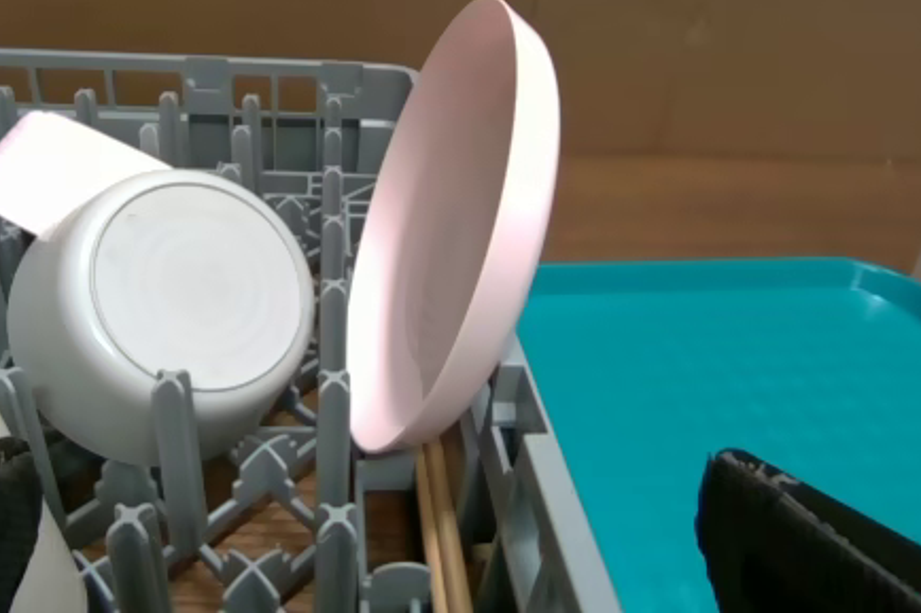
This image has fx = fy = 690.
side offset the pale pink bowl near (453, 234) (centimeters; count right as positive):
3.4
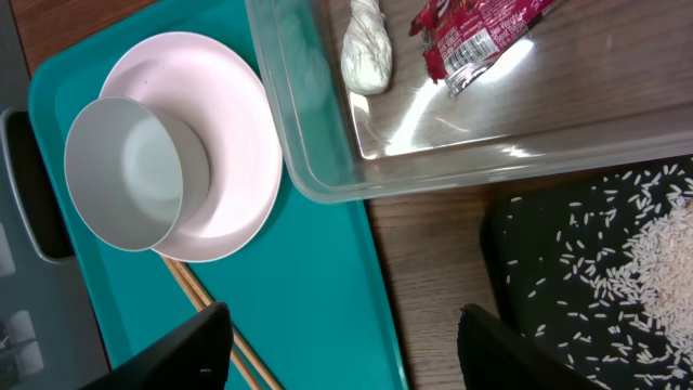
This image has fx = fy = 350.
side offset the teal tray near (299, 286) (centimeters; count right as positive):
-3.8
